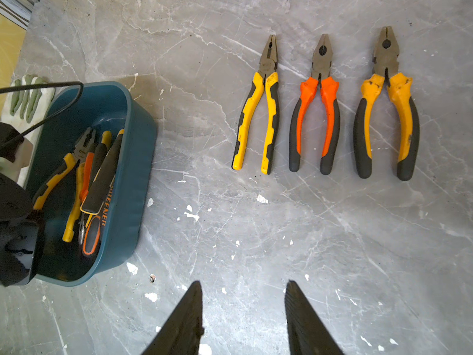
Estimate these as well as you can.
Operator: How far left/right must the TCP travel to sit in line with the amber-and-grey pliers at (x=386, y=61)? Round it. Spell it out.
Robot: sixteen centimetres to the right
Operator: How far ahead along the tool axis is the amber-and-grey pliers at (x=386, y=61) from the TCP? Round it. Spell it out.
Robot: nineteen centimetres
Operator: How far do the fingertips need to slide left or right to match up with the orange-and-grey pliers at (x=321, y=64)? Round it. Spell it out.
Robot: ten centimetres to the right
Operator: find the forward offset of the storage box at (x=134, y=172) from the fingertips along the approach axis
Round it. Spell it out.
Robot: eighteen centimetres
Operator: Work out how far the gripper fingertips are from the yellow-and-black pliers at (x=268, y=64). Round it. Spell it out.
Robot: twenty-six centimetres
